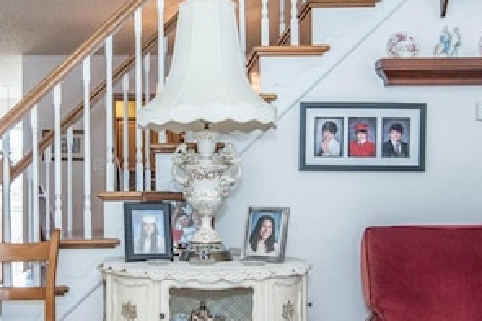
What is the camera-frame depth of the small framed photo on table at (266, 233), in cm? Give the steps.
Edges: (266, 206), (267, 260)
Physical size across the view ≈ 22.0 cm
Size in pixels = √((267 - 266)² + (260 - 206)²) = 54 px
Focal length ≈ 680 px
Depth = focal length × physical size / size in pixels = 680 × 22.0 / 54 = 277.0 cm
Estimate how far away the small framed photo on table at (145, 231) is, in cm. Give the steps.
Edges: (146, 202), (146, 260)
Physical size across the view ≈ 23.9 cm
Size in pixels = 260 - 202 = 58 px
Depth = focal length × physical size / size in pixels = 680 × 23.9 / 58 = 280.2 cm
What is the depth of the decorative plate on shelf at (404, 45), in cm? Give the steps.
Edges: (386, 45), (418, 45)
Physical size across the view ≈ 15.2 cm
Size in pixels = 418 - 386 = 32 px
Depth = focal length × physical size / size in pixels = 680 × 15.2 / 32 = 323.0 cm
